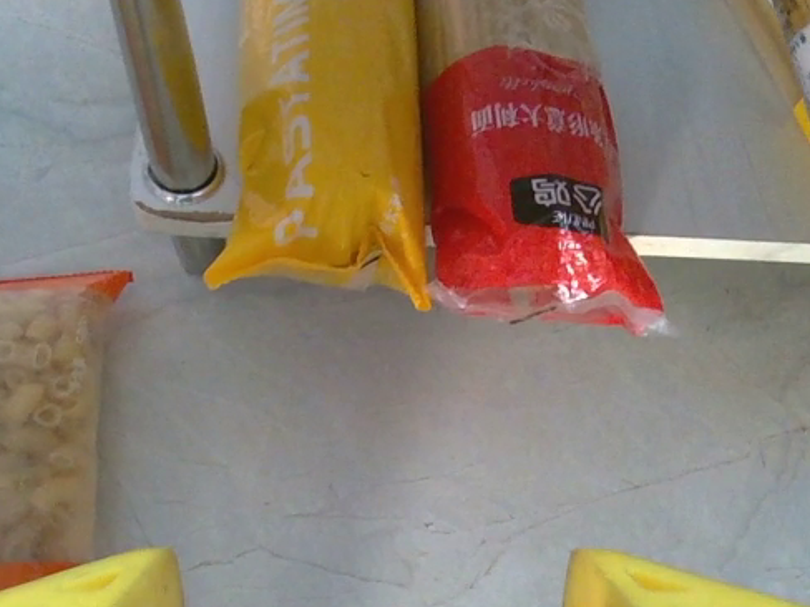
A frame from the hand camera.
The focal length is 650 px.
Input: With y measured downward from the top of the image, whose center has the lower y number, the yellow pack at [329, 138] or the red spaghetti pack at [531, 244]?
Output: the yellow pack
Input: Which direction, left or right, should a viewer glance to move from the yellow pack at [329, 138] over to the red spaghetti pack at [531, 244] in this picture?
Output: right
Input: Would light from a torch held at the yellow pack at [329, 138] have to travel left or right across the picture to reach the red spaghetti pack at [531, 244]?
Output: right
